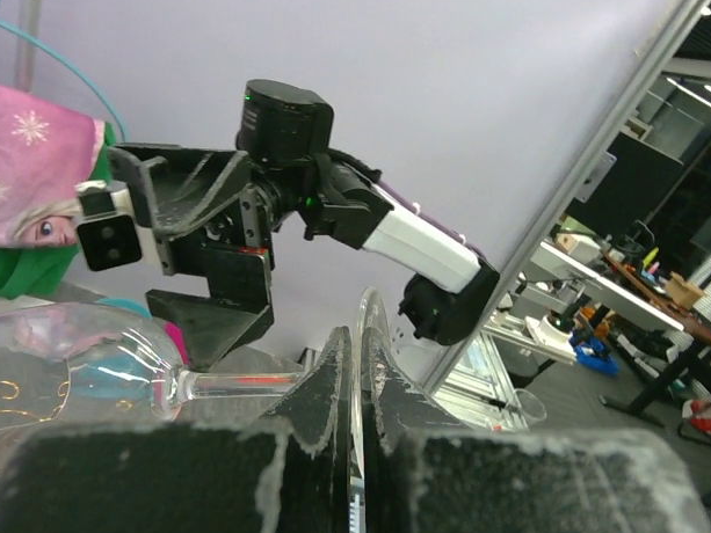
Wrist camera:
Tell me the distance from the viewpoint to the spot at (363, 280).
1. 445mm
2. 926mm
2
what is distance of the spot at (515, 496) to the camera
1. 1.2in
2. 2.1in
1
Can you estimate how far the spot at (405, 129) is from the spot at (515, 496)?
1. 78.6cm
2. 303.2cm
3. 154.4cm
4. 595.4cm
1
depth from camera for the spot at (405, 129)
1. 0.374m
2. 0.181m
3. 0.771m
3
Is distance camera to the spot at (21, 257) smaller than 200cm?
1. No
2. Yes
2
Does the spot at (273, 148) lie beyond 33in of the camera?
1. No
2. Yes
1
